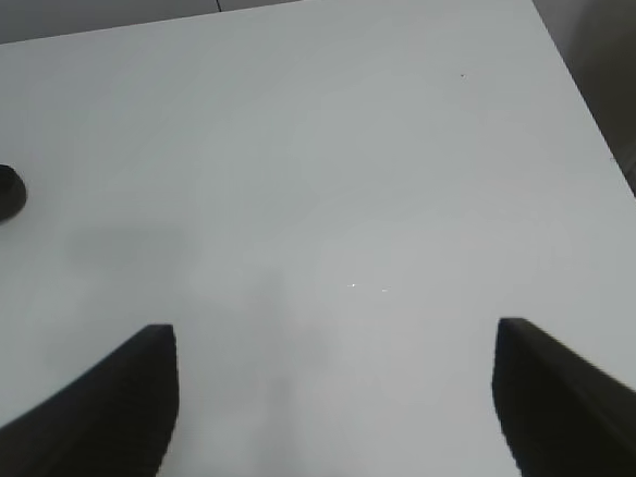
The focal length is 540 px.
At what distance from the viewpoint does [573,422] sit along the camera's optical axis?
0.078 meters

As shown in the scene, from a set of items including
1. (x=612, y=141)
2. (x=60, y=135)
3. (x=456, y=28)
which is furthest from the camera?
(x=612, y=141)

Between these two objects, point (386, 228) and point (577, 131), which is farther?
point (577, 131)

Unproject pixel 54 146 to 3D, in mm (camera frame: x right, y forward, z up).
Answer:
(-233, 486, 82)

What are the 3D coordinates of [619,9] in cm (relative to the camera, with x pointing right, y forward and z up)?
(39.4, 70.4, 30.0)

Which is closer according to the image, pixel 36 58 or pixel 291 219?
pixel 291 219

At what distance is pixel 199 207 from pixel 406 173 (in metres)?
0.170

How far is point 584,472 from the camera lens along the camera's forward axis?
0.065 meters

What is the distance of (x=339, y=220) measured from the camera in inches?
16.63

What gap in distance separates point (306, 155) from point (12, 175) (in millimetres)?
241

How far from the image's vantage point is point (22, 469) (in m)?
0.068

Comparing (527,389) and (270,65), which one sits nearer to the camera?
(527,389)

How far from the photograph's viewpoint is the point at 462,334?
0.107 meters

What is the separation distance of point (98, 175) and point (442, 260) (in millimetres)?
293

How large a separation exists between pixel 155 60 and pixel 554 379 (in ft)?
1.757

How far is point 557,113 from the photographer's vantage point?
467 millimetres

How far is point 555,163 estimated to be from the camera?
0.437 meters

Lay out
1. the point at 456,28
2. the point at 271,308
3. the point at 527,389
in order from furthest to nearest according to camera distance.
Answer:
1. the point at 456,28
2. the point at 271,308
3. the point at 527,389

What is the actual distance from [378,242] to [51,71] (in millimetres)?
379

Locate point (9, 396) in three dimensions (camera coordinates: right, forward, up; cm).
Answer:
(-20.1, 36.6, -10.3)

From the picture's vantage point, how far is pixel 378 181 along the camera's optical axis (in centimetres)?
44.1

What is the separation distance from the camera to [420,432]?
0.335 m

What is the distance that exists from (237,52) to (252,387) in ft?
1.111
